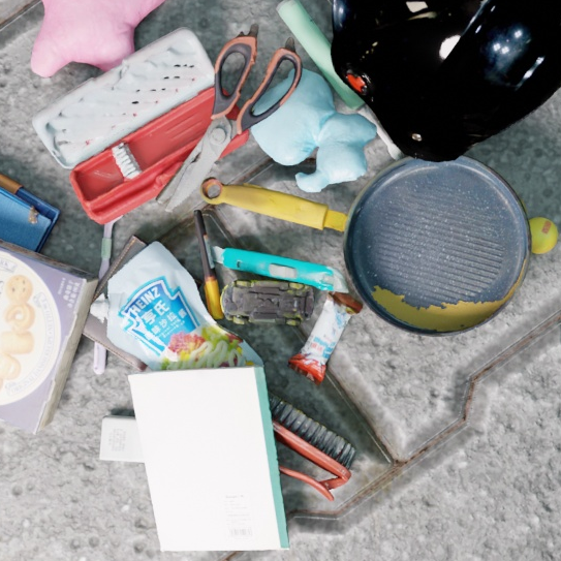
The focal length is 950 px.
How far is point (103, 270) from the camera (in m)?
1.044
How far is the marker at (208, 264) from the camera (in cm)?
104.6
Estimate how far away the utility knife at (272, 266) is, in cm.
102.7
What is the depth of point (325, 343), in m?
1.035
